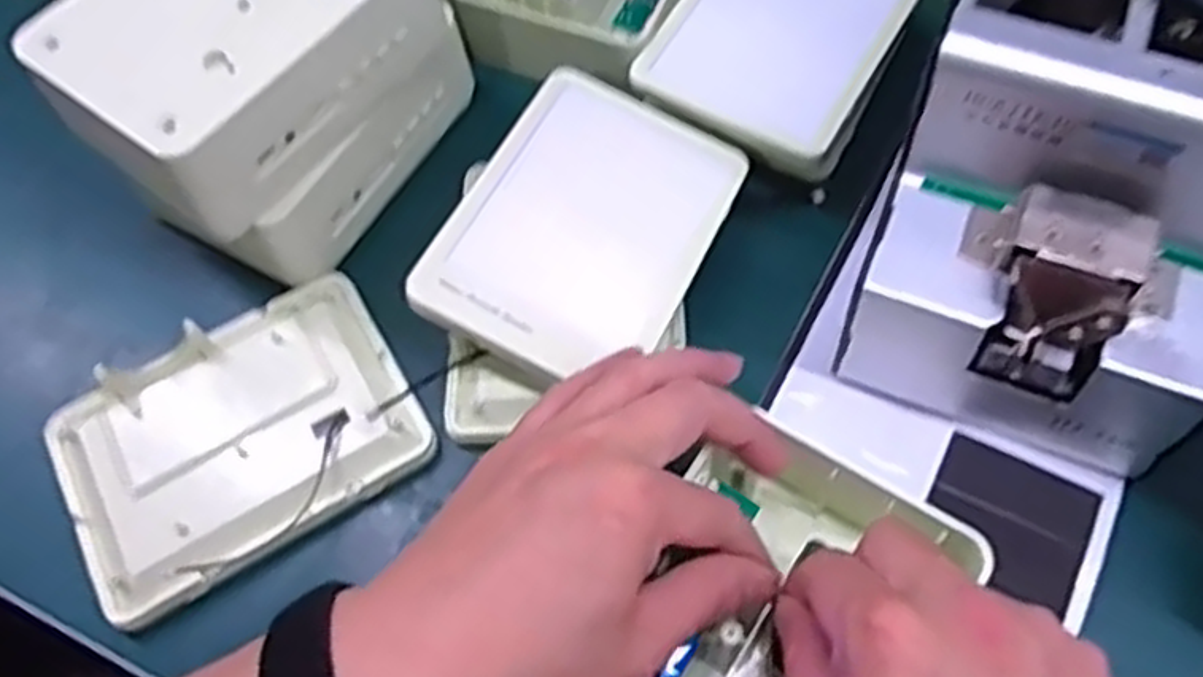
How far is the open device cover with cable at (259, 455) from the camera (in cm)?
42.5
